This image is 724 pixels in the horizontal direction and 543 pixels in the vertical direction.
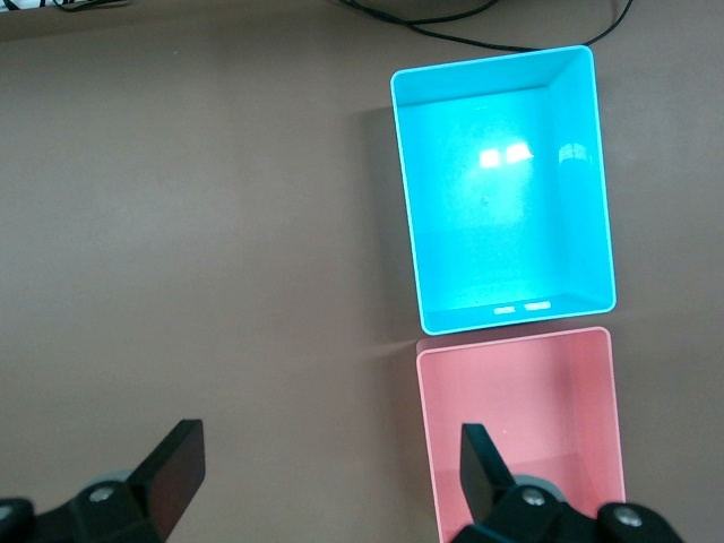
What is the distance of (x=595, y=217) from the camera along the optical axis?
55.0 cm

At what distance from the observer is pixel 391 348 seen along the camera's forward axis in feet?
2.098

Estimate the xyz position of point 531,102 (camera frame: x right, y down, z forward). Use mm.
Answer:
(236, -243, 618)

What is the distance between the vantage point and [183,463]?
13.4 cm

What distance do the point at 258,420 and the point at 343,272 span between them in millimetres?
254

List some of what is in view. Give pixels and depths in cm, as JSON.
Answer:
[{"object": "blue bin", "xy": [503, 182], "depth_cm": 62.6}]

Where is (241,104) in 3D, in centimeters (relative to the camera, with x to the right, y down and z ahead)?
(-17.6, -24.1, 62.2)

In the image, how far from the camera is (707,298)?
0.628m

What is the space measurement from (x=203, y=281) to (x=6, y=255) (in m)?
0.295

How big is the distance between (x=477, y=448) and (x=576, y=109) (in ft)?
1.830

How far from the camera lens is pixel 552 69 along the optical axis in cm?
56.7

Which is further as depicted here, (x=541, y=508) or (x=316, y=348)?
(x=316, y=348)

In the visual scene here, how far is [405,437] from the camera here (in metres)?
0.647

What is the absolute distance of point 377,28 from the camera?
61.4 cm

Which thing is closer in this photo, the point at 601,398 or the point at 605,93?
the point at 601,398

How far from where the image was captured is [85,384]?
2.127 ft

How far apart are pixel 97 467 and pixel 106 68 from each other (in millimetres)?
590

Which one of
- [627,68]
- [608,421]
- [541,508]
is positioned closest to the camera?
[541,508]
